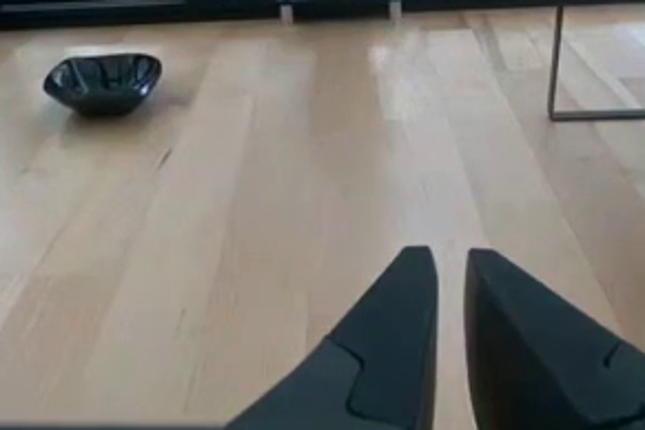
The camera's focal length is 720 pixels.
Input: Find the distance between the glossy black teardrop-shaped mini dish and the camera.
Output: About 56.7 cm
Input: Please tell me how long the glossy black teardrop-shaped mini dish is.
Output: About 8.3 cm
